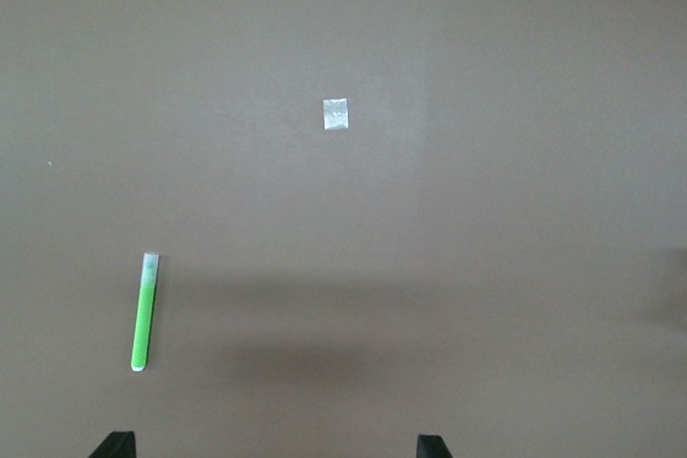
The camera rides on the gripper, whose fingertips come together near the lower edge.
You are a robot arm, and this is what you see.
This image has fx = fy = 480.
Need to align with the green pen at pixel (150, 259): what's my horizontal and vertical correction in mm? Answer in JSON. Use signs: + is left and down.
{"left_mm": 160, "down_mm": -38}
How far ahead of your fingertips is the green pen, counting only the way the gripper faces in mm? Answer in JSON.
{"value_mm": 351}
